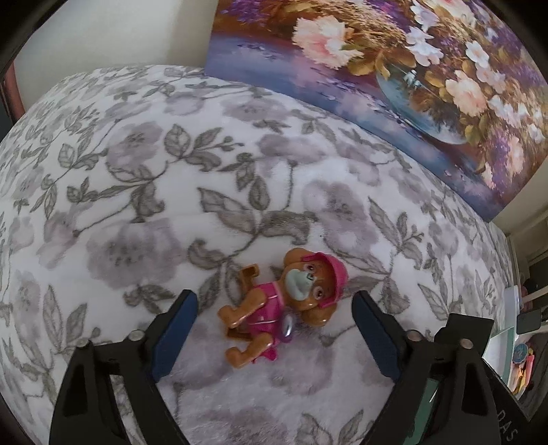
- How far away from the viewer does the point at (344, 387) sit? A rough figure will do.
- 11 centimetres
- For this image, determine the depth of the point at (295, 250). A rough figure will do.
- 13 centimetres
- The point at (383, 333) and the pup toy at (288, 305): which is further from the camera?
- the pup toy at (288, 305)
